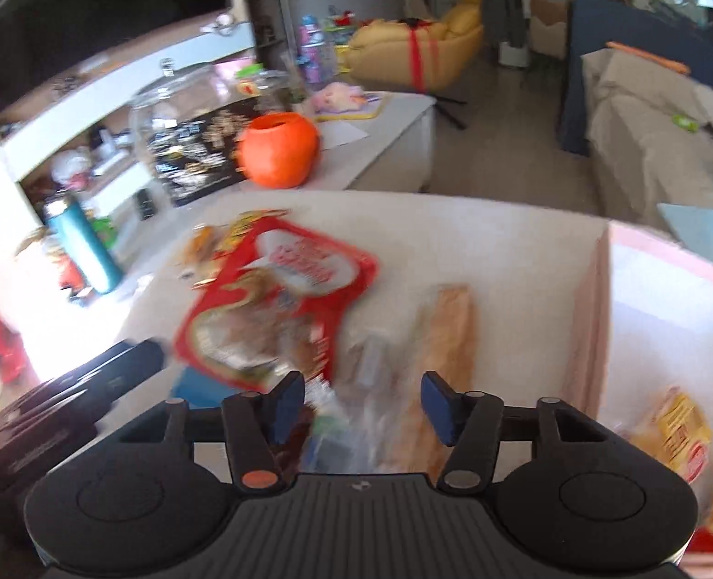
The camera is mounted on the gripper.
(1) Give the depth of the tan bread packet located at (449, 337) relative to the camera.
(1) 18.8 centimeters
(2) 5.8 centimeters
(3) 12.7 centimeters
(4) 8.5 centimeters
Solution: (1) 18.8 centimeters
(2) Give the depth of the pink box located at (656, 282) relative to the camera.
(1) 26.8 centimeters
(2) 59.2 centimeters
(3) 18.1 centimeters
(4) 39.9 centimeters
Solution: (3) 18.1 centimeters
(3) Give the depth of the red bag located at (274, 310) relative to the camera.
(1) 28.6 centimeters
(2) 19.1 centimeters
Solution: (2) 19.1 centimeters
(4) Give the depth of the point at (231, 293) relative to the camera.
(1) 19.5 centimeters
(2) 12.4 centimeters
Solution: (1) 19.5 centimeters
(5) Give the depth of the point at (271, 65) relative to the camera.
(1) 403.5 centimeters
(2) 215.7 centimeters
Solution: (2) 215.7 centimeters
